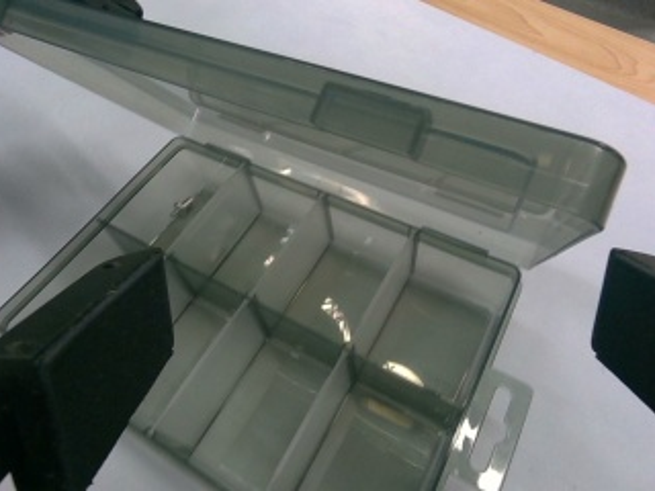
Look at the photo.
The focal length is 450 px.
Compute the depth of the box near (316,346) in camera coordinates.
8.1 in.
What is the distance between the camera and point (387,332)?
8.6 in.
distance camera point (445,273)
8.6 in.
For point (428,91) and point (289,428), which is farther from the camera?
Point (428,91).
Estimate the distance between the camera and point (635,215).
9.5 in.
At what distance from the camera does point (29,174) appear?
12.1 in.
Guess how far point (410,318) is from the lens.
8.7 in.
Work out how far the box near (316,346) is from point (445,273).
2.9 in.
